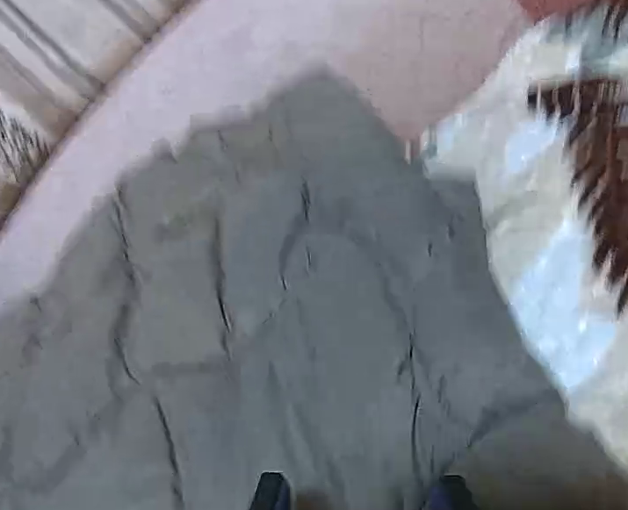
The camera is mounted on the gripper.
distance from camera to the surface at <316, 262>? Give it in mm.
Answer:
The surface at <316, 262> sits about 194 millimeters away.
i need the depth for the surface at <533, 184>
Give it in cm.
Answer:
26.6 centimeters, roughly.
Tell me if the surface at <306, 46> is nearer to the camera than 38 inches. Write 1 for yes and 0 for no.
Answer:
1
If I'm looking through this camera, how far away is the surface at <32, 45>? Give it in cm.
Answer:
That's 45.4 centimeters.
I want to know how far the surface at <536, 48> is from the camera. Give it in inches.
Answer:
Approximately 13.9 inches.
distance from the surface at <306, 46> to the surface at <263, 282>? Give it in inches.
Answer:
Approximately 10.5 inches.
